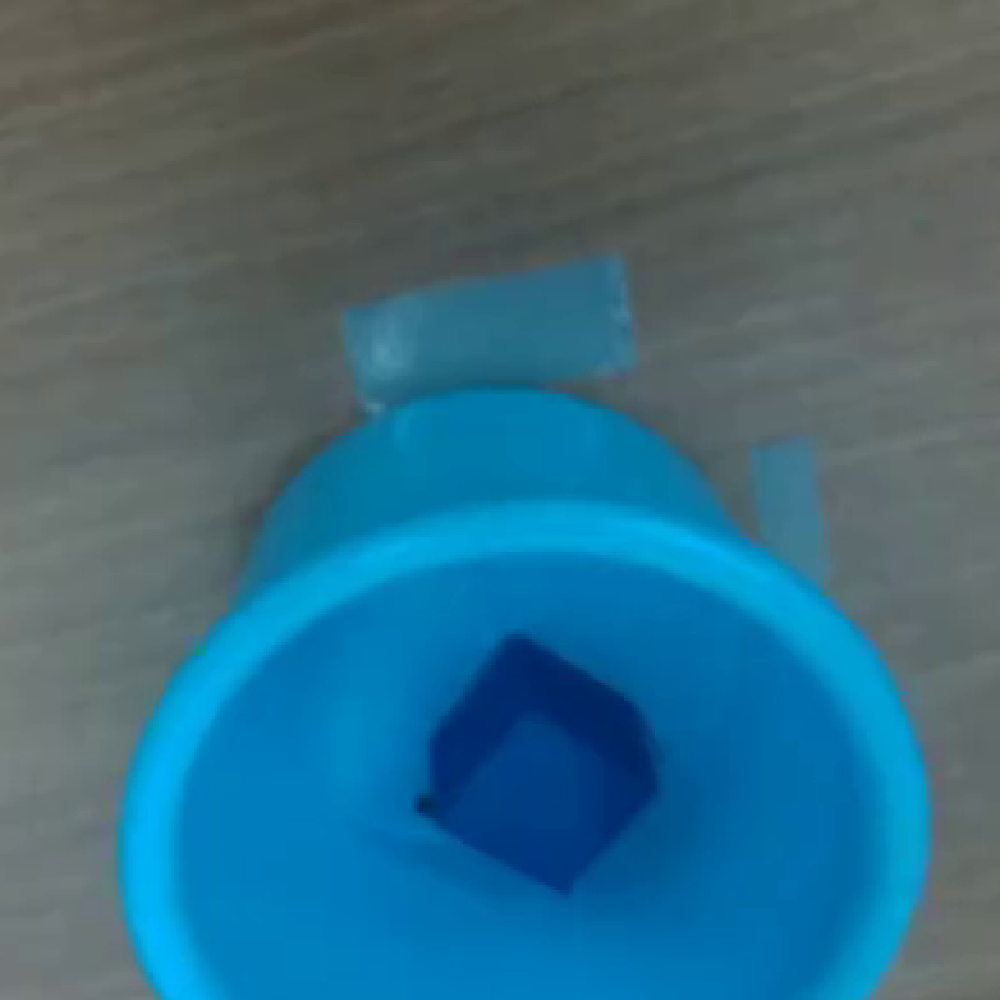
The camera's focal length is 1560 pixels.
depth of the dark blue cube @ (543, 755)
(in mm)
237 millimeters.
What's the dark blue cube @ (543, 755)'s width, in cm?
3.5 centimeters.
